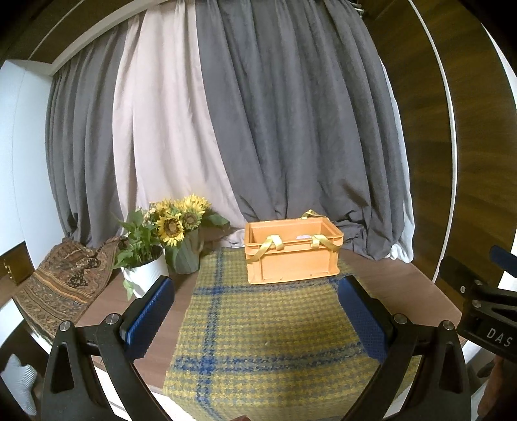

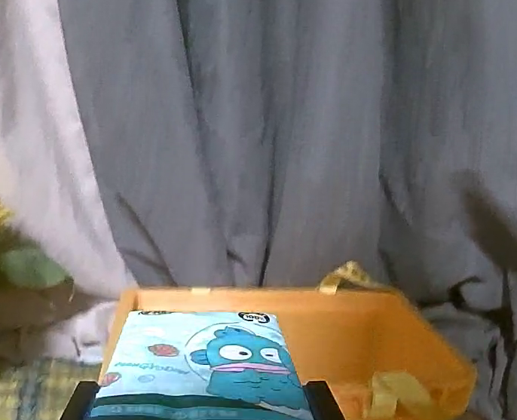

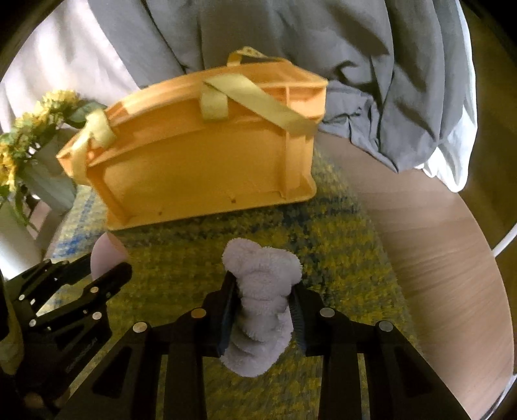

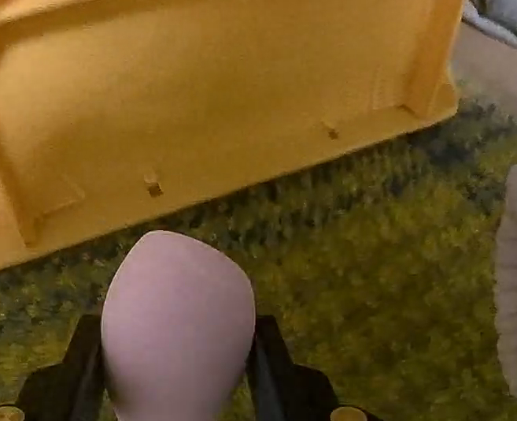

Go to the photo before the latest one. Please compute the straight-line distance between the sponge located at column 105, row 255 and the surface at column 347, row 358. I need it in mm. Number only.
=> 182
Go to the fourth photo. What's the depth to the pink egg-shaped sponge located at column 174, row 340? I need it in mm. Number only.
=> 97
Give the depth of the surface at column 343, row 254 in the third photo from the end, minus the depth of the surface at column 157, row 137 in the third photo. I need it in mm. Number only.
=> 376
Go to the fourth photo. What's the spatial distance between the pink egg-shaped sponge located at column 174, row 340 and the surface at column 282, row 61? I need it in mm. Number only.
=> 132
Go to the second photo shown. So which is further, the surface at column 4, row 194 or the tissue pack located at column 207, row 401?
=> surface at column 4, row 194
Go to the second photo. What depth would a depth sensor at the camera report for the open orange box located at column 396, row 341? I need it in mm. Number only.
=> 443
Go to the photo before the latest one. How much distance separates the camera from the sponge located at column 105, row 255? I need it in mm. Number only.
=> 131
